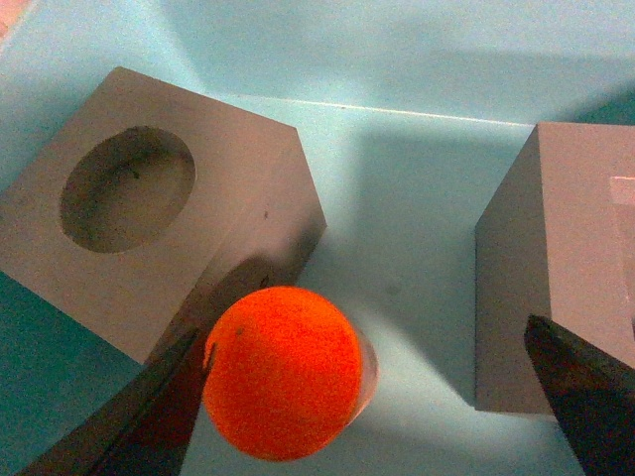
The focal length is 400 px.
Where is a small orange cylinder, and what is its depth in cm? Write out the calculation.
Position in the image: (286, 369)
Opposite edges: (218, 432), (344, 314)
Apparent span = sqrt((344 - 218)^2 + (432 - 314)^2) = 173 px
True span: about 4.7 cm
Depth = focal length * true span / apparent span = 400 * 4.7 / 173 = 10.9 cm
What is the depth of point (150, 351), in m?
0.116
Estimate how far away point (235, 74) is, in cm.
24.5
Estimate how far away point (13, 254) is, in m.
0.137
